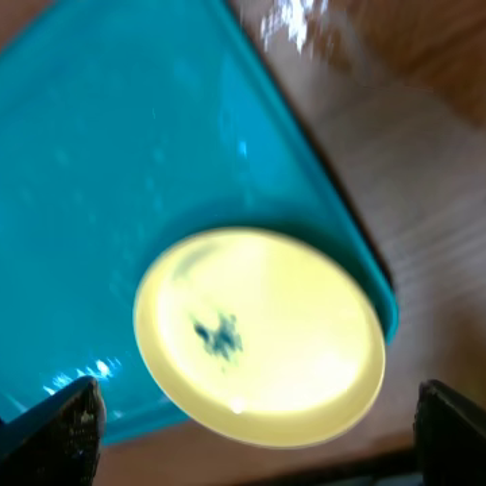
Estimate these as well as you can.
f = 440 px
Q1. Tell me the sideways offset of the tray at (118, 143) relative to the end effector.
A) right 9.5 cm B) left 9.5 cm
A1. B

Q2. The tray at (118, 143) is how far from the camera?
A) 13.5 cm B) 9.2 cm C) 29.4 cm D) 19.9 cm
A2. C

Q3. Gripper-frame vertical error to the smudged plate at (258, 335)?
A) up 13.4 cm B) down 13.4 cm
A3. B

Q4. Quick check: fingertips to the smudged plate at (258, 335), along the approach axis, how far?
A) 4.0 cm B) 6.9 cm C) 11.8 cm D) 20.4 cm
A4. D

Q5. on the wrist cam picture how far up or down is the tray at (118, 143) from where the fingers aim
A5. Up 0.9 cm

